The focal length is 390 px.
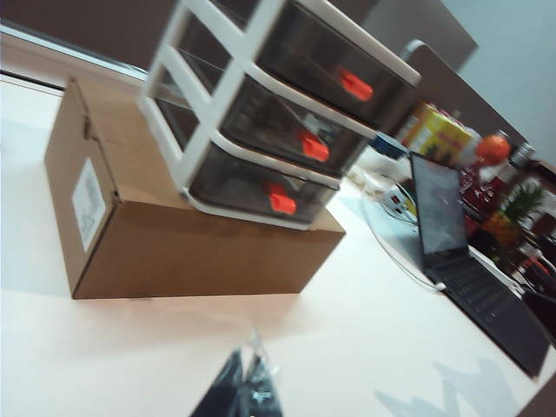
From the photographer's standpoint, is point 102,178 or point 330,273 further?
point 330,273

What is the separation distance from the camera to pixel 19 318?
0.808ft

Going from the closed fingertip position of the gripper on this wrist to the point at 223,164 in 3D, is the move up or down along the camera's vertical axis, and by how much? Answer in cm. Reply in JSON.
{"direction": "up", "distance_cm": 6.9}

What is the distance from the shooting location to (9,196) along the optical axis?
0.320 m

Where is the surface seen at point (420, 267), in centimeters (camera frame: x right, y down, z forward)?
(25.3, 10.8, 73.9)

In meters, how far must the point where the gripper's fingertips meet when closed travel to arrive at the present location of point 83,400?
0.187

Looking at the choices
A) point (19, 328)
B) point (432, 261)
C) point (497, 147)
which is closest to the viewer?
point (19, 328)

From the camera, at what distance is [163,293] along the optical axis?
0.325 metres

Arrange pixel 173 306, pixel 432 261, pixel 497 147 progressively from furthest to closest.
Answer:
pixel 497 147
pixel 432 261
pixel 173 306

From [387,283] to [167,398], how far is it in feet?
1.343

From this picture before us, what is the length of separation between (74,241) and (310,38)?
218 mm

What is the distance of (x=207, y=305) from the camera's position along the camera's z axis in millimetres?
347

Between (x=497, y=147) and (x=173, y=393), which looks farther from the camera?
(x=497, y=147)

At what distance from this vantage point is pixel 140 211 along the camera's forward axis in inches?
10.18

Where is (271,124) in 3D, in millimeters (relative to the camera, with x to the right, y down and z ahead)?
(-10, -60, 277)

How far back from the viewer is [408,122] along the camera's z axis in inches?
46.26

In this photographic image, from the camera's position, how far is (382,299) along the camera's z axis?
0.544 metres

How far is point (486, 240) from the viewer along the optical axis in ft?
3.552

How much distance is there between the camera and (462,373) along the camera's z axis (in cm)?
50.3

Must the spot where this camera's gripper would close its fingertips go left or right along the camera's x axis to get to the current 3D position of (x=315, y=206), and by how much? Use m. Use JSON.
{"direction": "right", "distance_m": 0.036}

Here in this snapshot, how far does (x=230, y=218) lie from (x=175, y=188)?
1.94 inches

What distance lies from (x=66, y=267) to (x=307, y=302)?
9.55 inches

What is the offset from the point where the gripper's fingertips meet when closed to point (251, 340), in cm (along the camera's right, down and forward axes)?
(-2.0, 7.6, 24.7)

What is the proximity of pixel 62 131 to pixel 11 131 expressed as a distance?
0.094 m

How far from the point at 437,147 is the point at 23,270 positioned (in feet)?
3.430

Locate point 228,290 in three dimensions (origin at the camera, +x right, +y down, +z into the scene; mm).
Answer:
(-53, 76, 370)

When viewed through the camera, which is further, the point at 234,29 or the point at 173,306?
the point at 173,306
